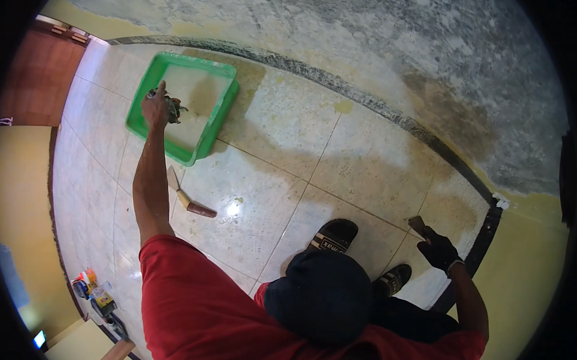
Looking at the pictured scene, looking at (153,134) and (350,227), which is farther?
(350,227)

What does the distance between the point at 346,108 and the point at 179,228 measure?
2.353ft

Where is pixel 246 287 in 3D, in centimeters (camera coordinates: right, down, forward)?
(-15.5, 40.3, 62.7)

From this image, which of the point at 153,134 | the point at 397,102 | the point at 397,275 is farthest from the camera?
the point at 397,275

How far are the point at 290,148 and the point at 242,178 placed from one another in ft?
0.57

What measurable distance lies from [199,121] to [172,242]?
0.43 metres

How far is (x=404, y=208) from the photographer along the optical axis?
1.797ft

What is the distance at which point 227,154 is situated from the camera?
58.2cm

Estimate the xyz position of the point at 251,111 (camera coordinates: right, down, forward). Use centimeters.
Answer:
(-11.3, -21.4, 56.1)

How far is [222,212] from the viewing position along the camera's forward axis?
1.972 ft

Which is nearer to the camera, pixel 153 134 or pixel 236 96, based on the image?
pixel 153 134

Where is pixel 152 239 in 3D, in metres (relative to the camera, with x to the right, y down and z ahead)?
(-0.188, 0.083, 0.209)

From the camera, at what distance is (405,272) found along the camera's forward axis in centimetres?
52.8

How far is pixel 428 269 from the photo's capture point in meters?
0.55

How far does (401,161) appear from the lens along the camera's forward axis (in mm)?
534

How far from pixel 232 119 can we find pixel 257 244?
41.6cm

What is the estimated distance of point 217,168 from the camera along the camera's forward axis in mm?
589

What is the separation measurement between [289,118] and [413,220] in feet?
1.61

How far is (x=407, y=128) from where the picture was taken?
1.651 ft

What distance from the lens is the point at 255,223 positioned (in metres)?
0.60

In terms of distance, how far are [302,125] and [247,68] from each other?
277mm

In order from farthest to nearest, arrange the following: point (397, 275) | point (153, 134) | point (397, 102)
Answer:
1. point (397, 275)
2. point (397, 102)
3. point (153, 134)
